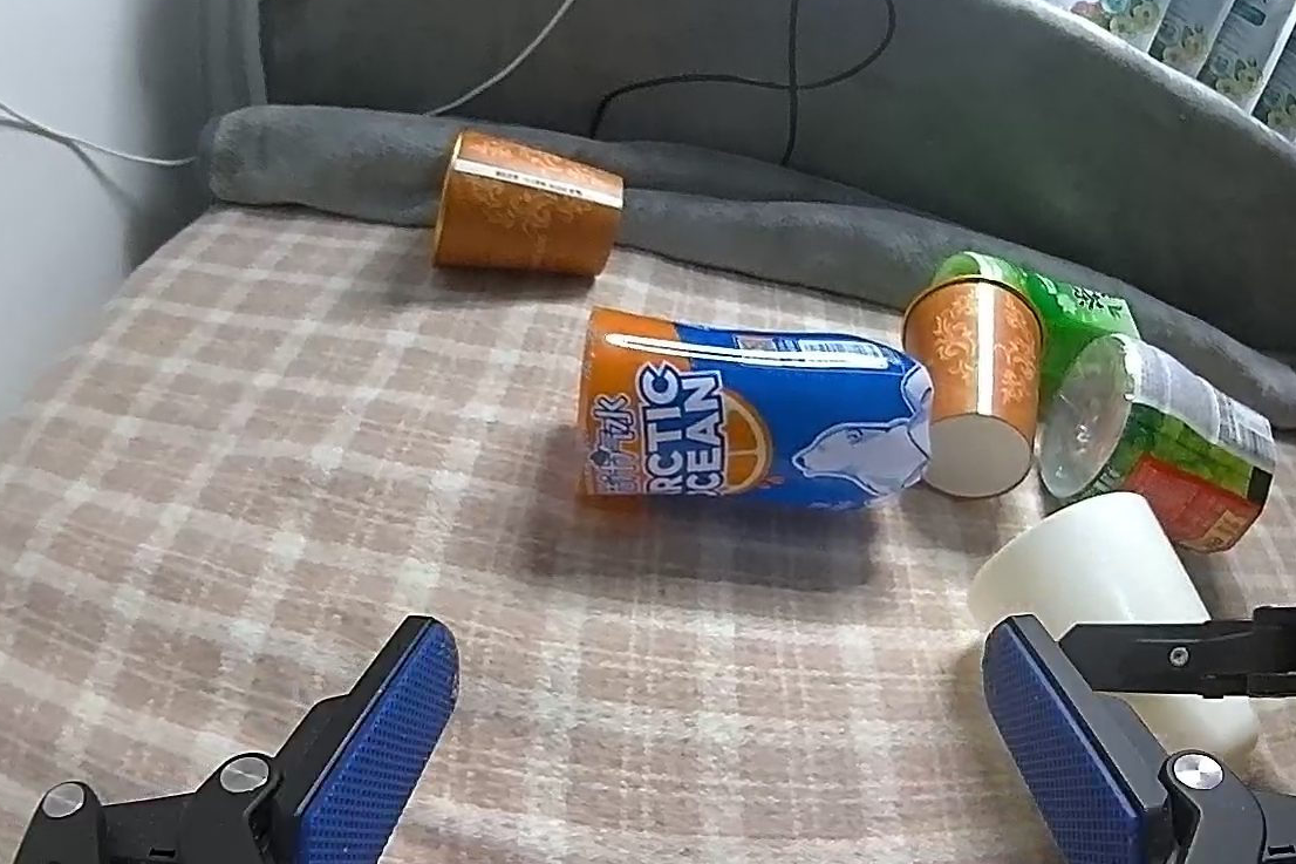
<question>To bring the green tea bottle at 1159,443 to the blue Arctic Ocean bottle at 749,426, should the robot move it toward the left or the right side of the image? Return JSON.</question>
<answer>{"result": "left"}</answer>
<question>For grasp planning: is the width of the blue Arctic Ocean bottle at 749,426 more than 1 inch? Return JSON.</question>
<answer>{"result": true}</answer>
